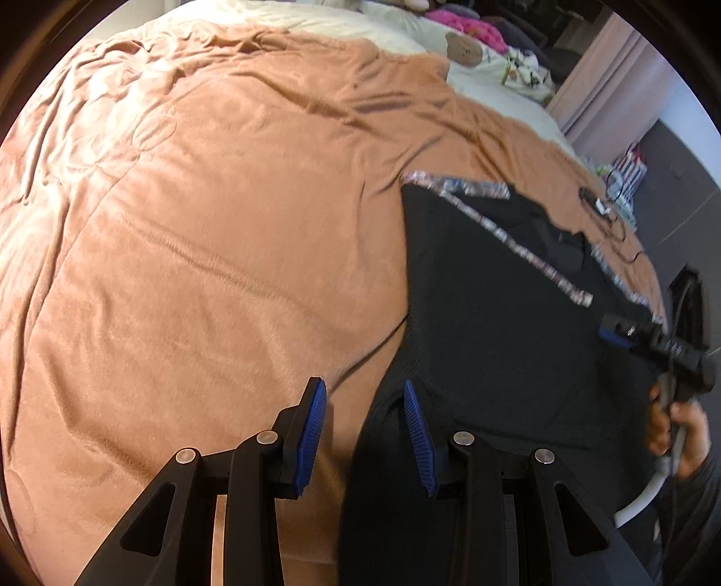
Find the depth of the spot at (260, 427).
130 mm.
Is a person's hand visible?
Yes, a hand is visible at the right edge.
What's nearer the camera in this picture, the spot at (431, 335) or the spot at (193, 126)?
The spot at (431, 335).
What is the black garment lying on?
The black garment is lying on an orange-brown blanket.
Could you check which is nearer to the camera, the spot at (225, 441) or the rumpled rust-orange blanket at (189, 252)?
The spot at (225, 441).
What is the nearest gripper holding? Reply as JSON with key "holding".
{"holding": null}
